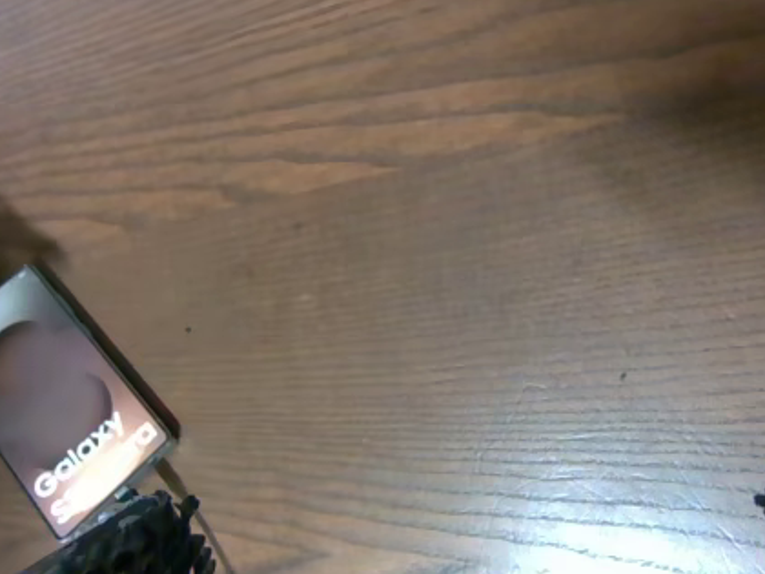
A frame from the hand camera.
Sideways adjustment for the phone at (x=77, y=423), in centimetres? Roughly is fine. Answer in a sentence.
The lateral shift required before the jaws line up with the phone at (x=77, y=423) is 22 cm left.

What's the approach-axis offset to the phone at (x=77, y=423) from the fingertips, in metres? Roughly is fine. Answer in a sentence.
The gripper's remaining advance to be level with the phone at (x=77, y=423) is 0.21 m.

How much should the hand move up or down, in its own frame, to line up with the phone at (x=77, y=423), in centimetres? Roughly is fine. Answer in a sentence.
The up/down offset of the phone at (x=77, y=423) from the tool axis, in the gripper's own frame, is 13 cm down.

